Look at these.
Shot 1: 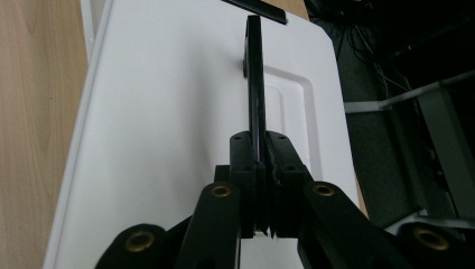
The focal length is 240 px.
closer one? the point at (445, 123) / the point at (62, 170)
point at (62, 170)
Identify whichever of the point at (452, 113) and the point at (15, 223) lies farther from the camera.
point at (452, 113)
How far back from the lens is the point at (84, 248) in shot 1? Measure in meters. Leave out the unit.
0.1
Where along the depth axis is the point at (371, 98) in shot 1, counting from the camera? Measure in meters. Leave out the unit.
1.6
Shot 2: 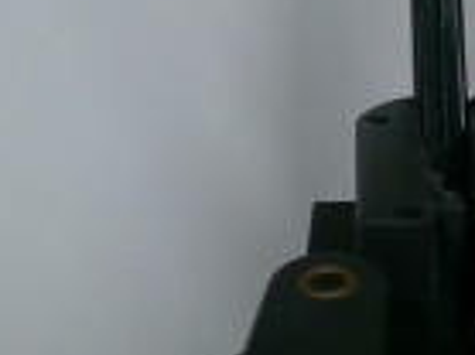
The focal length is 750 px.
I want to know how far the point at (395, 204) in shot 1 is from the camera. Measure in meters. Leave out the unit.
1.5
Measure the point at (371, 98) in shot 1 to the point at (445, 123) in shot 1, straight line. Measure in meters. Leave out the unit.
0.4
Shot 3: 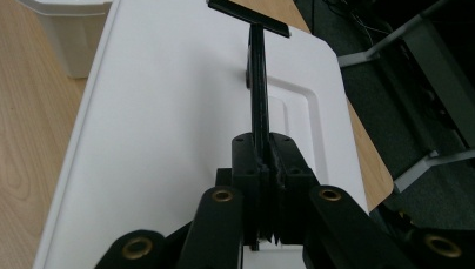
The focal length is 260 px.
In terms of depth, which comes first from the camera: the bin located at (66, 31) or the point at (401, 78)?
bin located at (66, 31)
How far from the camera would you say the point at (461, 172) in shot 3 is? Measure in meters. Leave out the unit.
1.7
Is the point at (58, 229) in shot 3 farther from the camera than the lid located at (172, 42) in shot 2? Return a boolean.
False
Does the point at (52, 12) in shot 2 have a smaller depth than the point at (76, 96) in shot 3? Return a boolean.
True
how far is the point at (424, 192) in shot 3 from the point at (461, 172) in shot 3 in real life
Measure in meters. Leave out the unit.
0.5
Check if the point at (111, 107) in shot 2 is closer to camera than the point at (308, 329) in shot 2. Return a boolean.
False
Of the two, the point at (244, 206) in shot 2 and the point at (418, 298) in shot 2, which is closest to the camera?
point at (418, 298) in shot 2
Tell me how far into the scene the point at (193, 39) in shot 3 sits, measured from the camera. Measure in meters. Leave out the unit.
0.2
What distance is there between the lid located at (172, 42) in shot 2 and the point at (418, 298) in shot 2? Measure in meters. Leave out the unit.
0.1
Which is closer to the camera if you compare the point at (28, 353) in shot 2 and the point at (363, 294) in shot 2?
point at (363, 294) in shot 2
